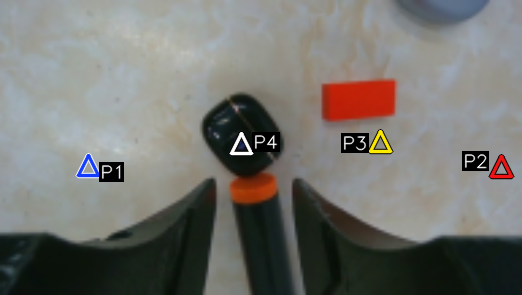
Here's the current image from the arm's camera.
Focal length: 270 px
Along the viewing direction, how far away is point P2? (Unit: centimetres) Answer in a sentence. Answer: Looking through the camera, point P2 is about 23.3 cm away.
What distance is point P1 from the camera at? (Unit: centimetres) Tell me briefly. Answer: Point P1 sits 18.1 cm from the camera.
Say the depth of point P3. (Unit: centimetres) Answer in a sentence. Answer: Point P3 has a depth from the camera of 20.9 cm.
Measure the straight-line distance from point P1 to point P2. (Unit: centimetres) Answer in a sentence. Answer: The vector from point P1 to point P2 has a length of 33.5 cm.
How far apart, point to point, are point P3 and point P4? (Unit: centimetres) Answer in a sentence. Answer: The distance of point P3 from point P4 is about 11.4 cm.
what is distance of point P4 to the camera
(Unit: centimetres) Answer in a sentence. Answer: Judging by eye, point P4 is 16.9 cm from the camera.
